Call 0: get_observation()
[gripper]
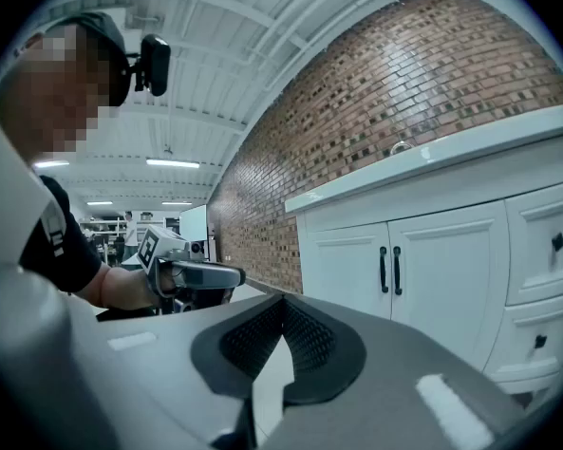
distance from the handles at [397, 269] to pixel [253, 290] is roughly 2.00m
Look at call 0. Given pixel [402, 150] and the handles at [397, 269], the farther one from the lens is pixel [402, 150].
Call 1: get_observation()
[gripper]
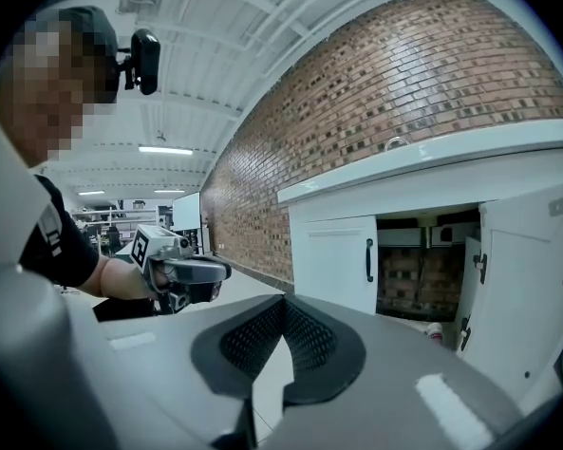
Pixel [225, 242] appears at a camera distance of 2.89m.
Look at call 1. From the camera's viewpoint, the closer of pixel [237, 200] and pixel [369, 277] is pixel [369, 277].
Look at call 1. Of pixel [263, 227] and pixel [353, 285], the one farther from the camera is pixel [263, 227].
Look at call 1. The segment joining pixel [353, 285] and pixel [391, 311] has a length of 0.61m.
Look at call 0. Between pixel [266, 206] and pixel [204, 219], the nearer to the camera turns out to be pixel [266, 206].
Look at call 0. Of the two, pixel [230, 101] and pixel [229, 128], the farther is pixel [229, 128].
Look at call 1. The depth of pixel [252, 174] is 1.85m.
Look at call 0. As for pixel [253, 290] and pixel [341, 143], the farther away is pixel [253, 290].
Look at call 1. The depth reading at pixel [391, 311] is 0.65m.
